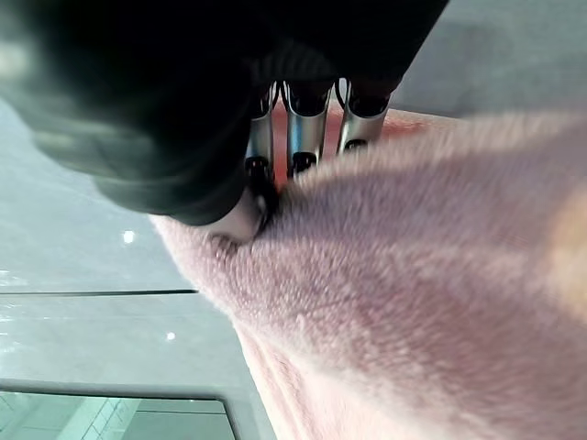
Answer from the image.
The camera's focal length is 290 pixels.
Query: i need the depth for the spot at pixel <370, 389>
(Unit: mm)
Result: About 113 mm from the camera.
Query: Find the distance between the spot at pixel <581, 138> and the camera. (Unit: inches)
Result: Close to 4.7 in.
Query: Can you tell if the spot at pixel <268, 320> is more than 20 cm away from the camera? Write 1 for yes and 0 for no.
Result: 0
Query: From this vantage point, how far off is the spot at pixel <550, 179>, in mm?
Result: 127 mm or so.
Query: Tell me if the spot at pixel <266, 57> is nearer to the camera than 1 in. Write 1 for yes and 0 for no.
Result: 0
